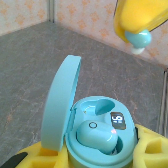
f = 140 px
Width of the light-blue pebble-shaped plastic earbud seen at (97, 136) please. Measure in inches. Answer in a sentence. The breadth of the light-blue pebble-shaped plastic earbud seen at (97, 136) is about 0.5in.
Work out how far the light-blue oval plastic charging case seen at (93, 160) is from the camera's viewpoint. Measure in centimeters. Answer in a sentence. The light-blue oval plastic charging case seen at (93, 160) has a depth from the camera of 5.9cm.
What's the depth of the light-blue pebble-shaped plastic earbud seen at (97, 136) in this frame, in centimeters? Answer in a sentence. The depth of the light-blue pebble-shaped plastic earbud seen at (97, 136) is 6.4cm.
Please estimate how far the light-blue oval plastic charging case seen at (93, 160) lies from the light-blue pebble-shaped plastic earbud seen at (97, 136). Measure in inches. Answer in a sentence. The segment joining the light-blue oval plastic charging case seen at (93, 160) and the light-blue pebble-shaped plastic earbud seen at (97, 136) has a length of 0.4in.
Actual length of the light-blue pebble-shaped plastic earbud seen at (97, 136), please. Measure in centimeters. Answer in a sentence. The longest measurement of the light-blue pebble-shaped plastic earbud seen at (97, 136) is around 2.1cm.
